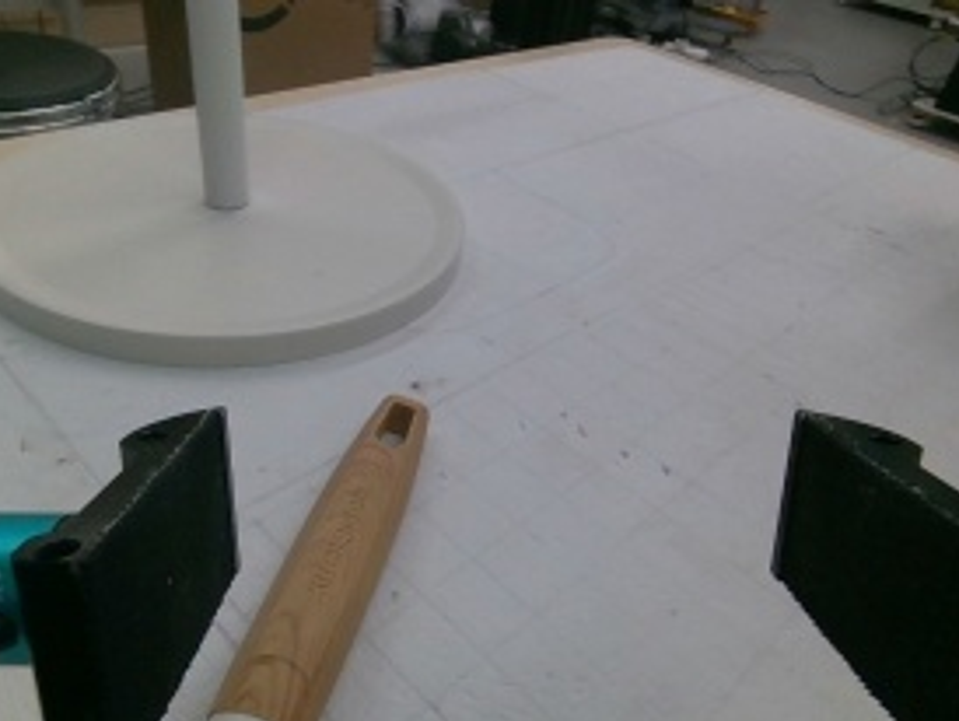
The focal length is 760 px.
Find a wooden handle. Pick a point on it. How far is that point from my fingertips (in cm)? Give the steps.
Where the fingertips would meet: pixel (499, 470), depth ≈ 11.4 cm
Wooden handle: pixel (292, 656), depth ≈ 16.1 cm
Ahead = object depth - fingertip depth = 16.1 - 11.4 = 4.7 cm
Right of the fingertips ≈ -4.0 cm
Down from the fingertips ≈ 4.3 cm
Straight-line distance = sqrt(ahead^2 + right^2 + down^2) = sqrt(4.7^2 + (-4.0)^2 + 4.3^2) = 7.5 cm
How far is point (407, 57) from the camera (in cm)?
245.4
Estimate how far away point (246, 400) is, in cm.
25.1
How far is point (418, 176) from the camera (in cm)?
37.7
